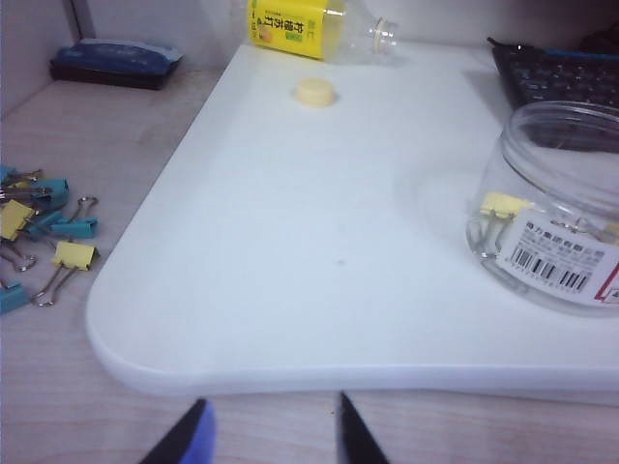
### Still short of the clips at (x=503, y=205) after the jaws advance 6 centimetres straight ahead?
Yes.

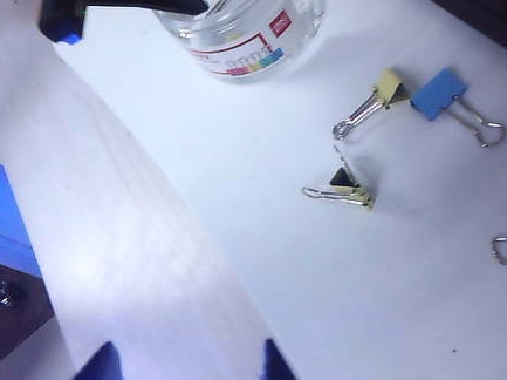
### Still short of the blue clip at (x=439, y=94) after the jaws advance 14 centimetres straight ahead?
Yes.

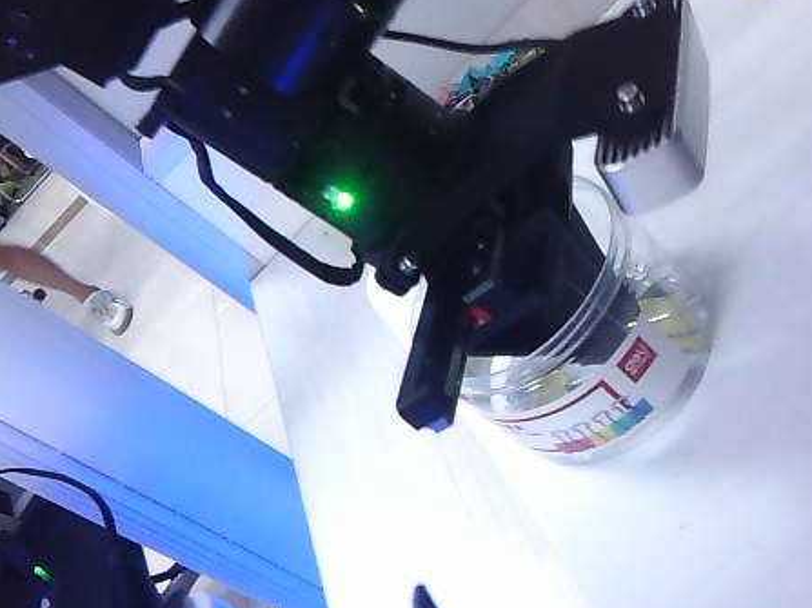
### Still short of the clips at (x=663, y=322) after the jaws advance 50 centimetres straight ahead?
No.

